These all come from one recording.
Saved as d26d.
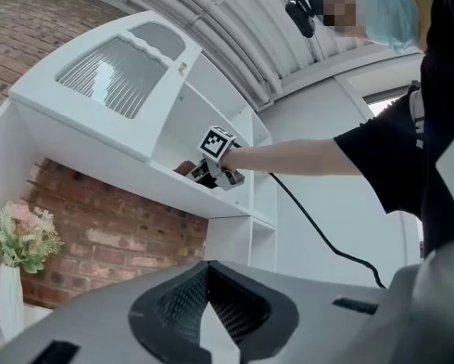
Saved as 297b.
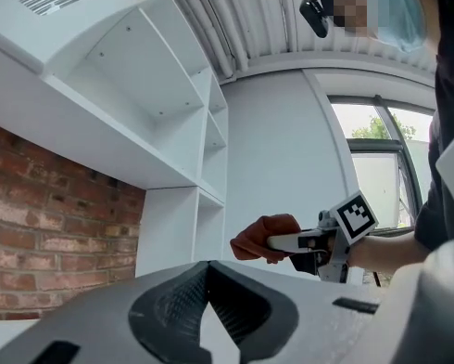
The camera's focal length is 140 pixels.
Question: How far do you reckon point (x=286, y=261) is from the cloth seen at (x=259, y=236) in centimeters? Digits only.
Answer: 74.5

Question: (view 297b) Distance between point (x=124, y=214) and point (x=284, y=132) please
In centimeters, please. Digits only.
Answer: 125.7

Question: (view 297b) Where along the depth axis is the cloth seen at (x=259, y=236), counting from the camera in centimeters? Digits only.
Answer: 26.5

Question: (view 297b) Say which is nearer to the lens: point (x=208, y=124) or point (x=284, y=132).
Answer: point (x=208, y=124)

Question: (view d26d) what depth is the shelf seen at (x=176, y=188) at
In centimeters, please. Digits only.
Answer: 35.1

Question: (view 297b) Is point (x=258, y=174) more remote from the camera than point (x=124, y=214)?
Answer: Yes.

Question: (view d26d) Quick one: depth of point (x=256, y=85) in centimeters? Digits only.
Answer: 121.3

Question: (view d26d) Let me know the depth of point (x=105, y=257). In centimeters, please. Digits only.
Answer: 32.8

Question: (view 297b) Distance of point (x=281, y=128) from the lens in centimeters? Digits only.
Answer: 116.6

